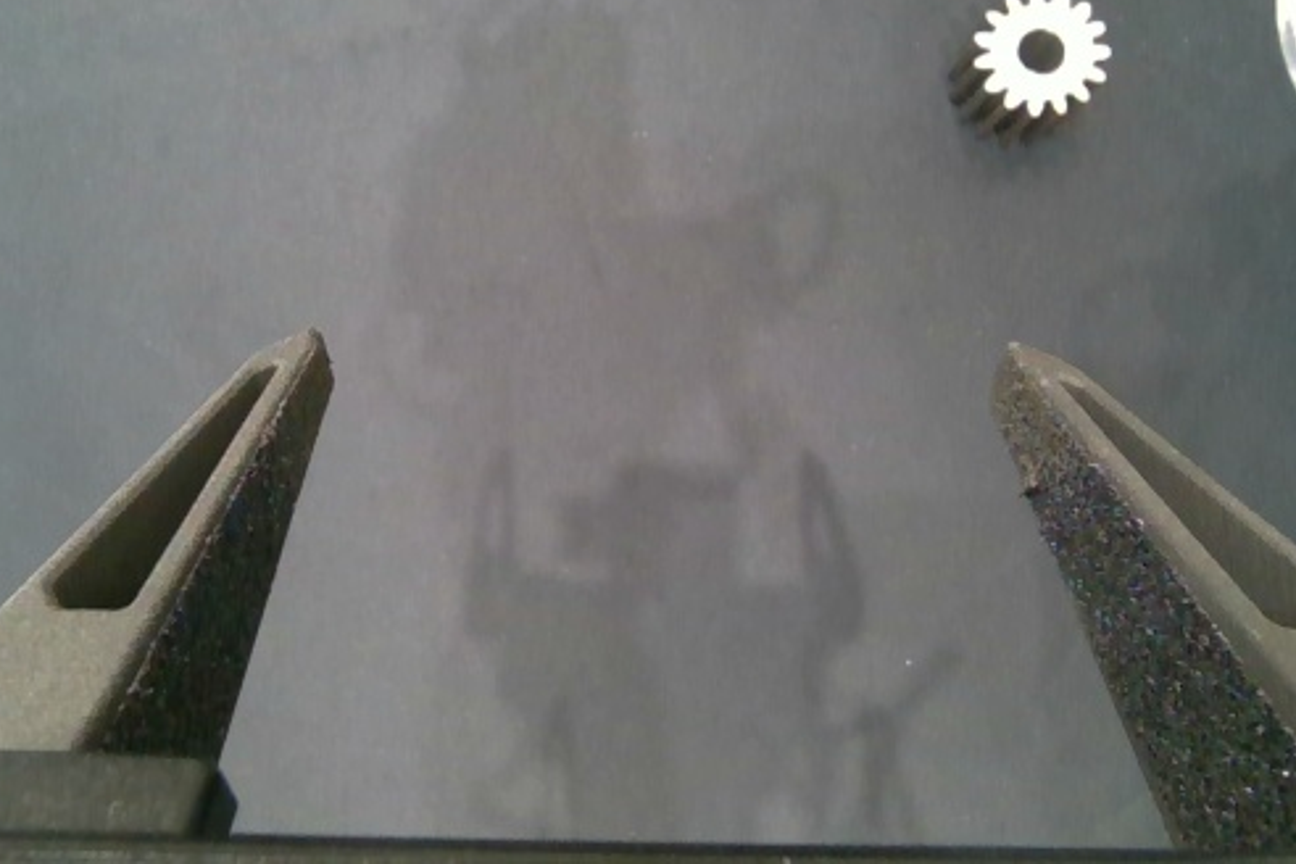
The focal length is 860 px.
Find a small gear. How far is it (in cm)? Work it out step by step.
Pixel: (1026, 69)
Opposite edges: (987, 13), (1067, 110)
Apparent size = √((1067 - 987)² + (110 - 13)²) = 126 px
Physical size ≈ 4.1 cm
Depth = focal length × physical size / apparent size = 860 × 4.1 / 126 = 28.0 cm
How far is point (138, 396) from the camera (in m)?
0.310
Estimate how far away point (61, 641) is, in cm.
7.2
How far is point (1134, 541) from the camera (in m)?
0.090
